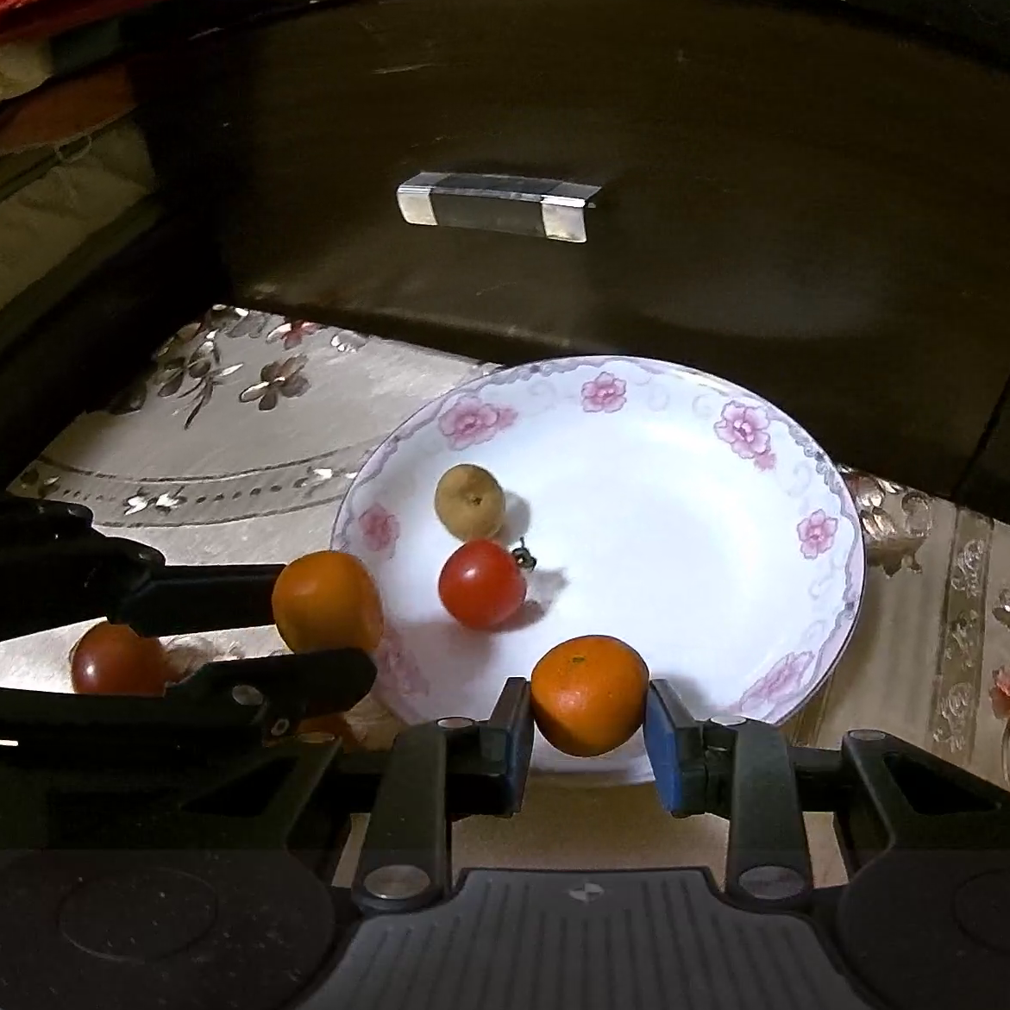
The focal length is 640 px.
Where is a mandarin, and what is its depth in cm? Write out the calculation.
Location: (591, 696)
Endpoints: (589, 636), (589, 757)
Span in pixels = 757 - 636 = 121 px
Real span ≈ 2.7 cm
Distance from the camera = focal length × real span / span in pixels = 640 × 2.7 / 121 = 14.3 cm
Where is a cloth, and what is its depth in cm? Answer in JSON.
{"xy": [241, 450], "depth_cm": 28.3}
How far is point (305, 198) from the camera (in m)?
0.28
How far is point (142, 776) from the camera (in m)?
0.08
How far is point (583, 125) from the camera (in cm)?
20.9
